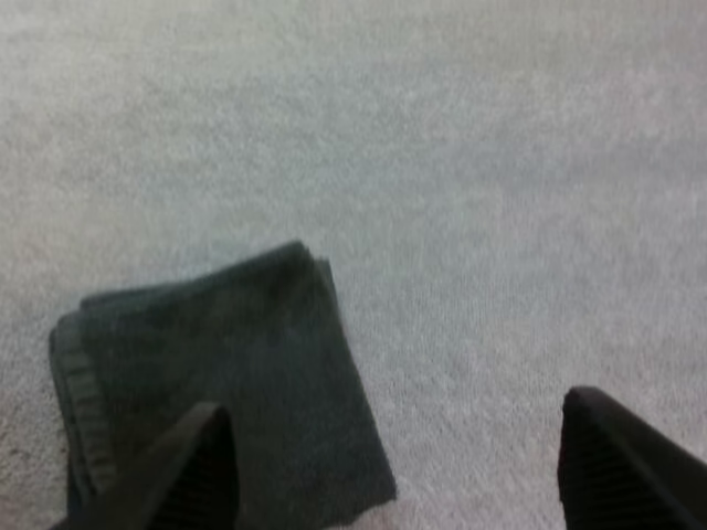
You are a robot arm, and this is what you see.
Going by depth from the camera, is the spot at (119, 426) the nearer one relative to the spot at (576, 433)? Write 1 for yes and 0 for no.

0

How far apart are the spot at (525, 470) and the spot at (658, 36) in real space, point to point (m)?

0.332 metres.

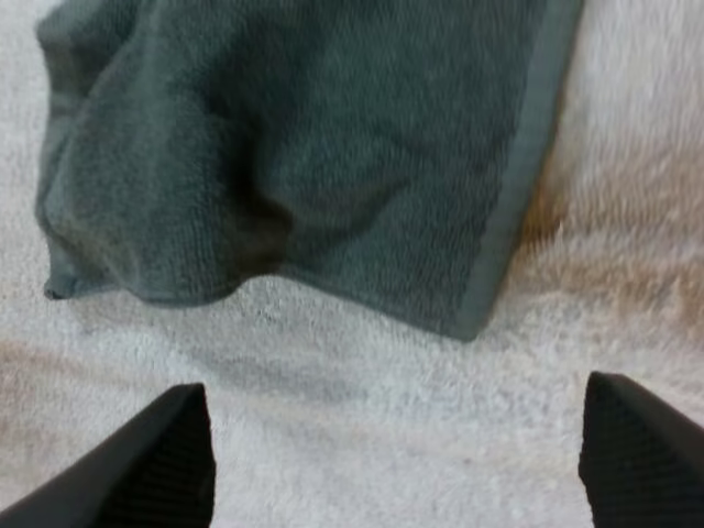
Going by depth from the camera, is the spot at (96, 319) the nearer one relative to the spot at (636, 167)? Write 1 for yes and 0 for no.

0

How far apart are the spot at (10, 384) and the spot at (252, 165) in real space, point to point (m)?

0.209 metres.

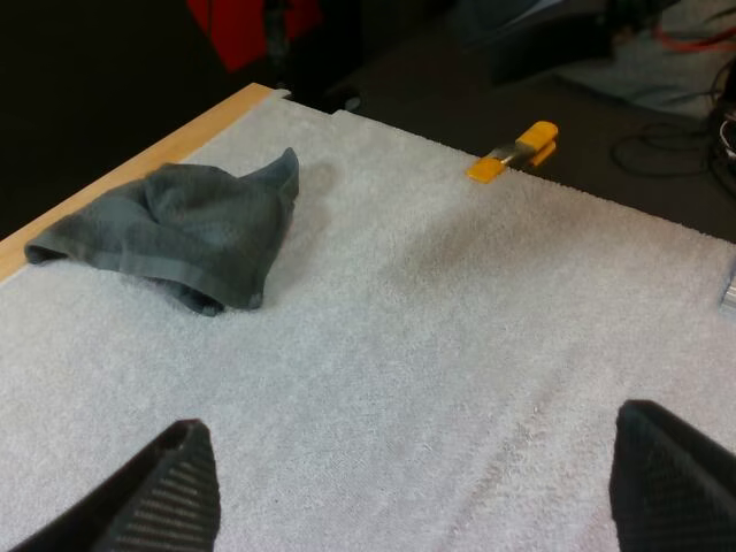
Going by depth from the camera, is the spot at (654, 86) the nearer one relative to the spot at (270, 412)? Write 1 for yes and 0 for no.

0

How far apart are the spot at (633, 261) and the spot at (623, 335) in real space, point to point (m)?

0.082 metres.

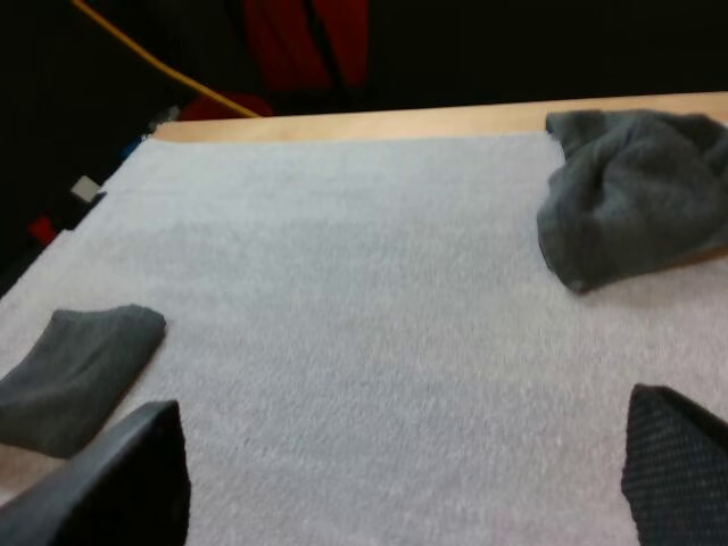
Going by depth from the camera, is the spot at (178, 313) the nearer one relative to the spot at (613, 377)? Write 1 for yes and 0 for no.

0

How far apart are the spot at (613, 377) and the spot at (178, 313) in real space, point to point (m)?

0.413 metres.

